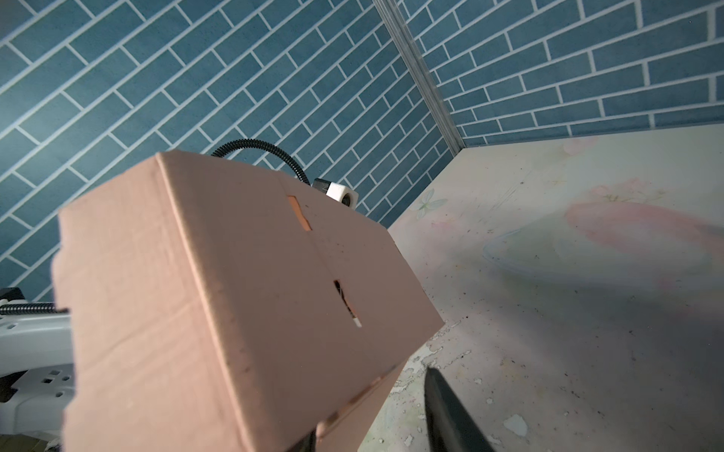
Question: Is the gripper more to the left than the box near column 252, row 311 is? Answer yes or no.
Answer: No.

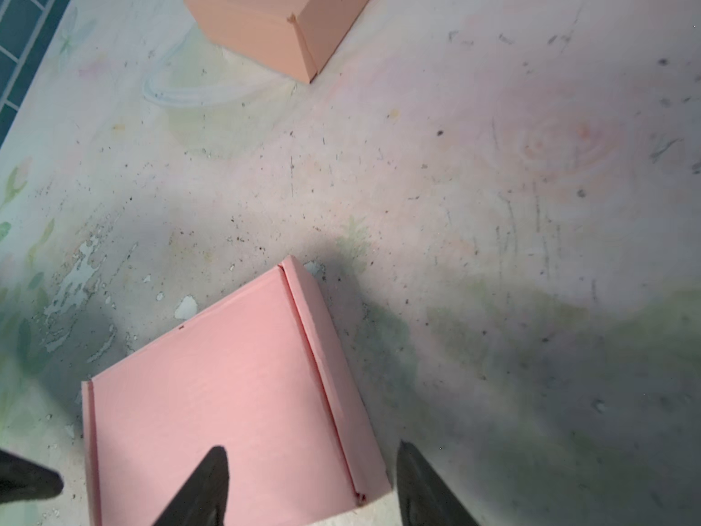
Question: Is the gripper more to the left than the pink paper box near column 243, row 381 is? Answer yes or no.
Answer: No.

